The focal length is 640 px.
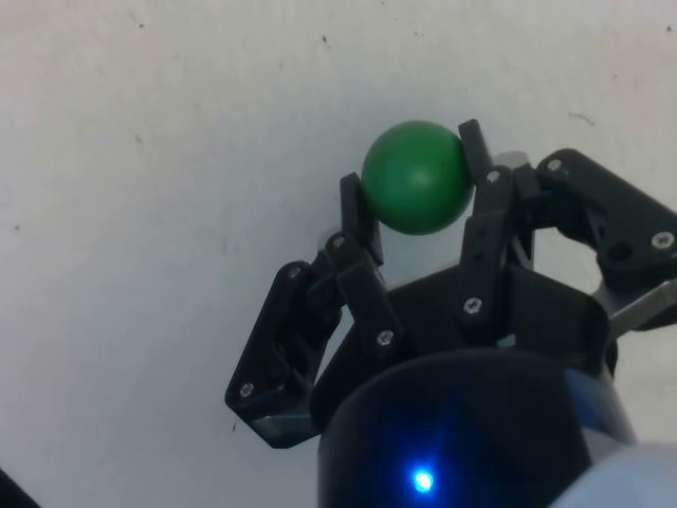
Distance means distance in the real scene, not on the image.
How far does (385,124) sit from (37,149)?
0.213 meters

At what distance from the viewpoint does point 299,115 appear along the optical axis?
37.2cm

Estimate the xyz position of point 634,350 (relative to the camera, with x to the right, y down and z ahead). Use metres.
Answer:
(0.201, 0.059, 0.445)

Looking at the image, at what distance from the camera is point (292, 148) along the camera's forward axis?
15.10 inches

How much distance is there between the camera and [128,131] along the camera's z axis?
1.264 feet

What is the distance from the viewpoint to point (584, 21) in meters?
0.333

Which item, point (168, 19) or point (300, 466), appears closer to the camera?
point (168, 19)

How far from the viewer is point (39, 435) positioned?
54.8 cm

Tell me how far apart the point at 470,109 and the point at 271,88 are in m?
0.113

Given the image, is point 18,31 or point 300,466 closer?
point 18,31

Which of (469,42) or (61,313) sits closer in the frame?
(469,42)

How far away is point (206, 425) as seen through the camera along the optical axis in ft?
1.722

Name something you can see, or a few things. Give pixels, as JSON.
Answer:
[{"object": "ball", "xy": [417, 178]}]

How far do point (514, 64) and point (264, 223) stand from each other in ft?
0.580

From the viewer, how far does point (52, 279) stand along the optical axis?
17.81 inches

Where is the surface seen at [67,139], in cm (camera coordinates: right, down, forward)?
(-16.5, -7.6, 39.1)

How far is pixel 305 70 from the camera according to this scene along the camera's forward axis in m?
0.357

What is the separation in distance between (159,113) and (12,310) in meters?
0.203
